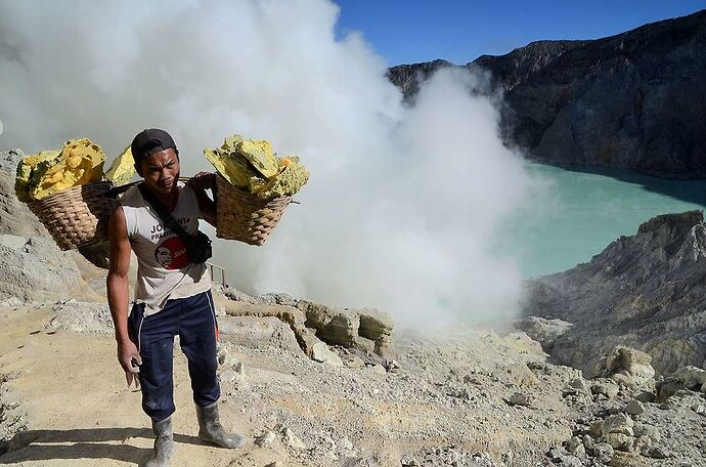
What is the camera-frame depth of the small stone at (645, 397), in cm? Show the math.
Opposite edges: (634, 397), (656, 397)
True size across the line of sight ≈ 19.9 cm
Size in pixels = 656 − 634 = 22 px
Focal length ≈ 550 px
Distance = focal length × true size / size in pixels = 550 × 19.9 / 22 = 497.5 cm
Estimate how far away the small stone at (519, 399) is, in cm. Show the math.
Opposite edges: (507, 400), (531, 401)
True size across the line of sight ≈ 18.9 cm
Size in pixels = √((531 − 507)² + (401 − 400)²) = 24 px
Distance = focal length × true size / size in pixels = 550 × 18.9 / 24 = 433.1 cm
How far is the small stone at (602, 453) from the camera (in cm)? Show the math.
Opposite edges: (604, 442), (605, 464)
True size across the line of sight ≈ 13.6 cm
Size in pixels = √((605 − 604)² + (464 − 442)²) = 22 px
Distance = focal length × true size / size in pixels = 550 × 13.6 / 22 = 340.0 cm
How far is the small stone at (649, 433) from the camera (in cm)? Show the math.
Opposite edges: (633, 428), (661, 436)
True size across the line of sight ≈ 19.5 cm
Size in pixels = √((661 − 633)² + (436 − 428)²) = 29 px
Distance = focal length × true size / size in pixels = 550 × 19.5 / 29 = 369.8 cm
